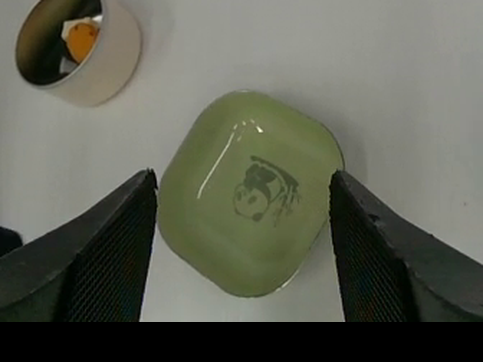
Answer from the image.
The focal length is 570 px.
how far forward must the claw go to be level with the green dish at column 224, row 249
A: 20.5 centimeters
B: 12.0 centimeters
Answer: B
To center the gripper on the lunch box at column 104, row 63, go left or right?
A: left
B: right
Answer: A
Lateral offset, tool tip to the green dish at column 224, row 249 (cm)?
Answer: left: 1.8 centimeters
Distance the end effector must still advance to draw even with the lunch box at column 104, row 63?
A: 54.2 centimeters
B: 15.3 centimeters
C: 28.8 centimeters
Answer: C
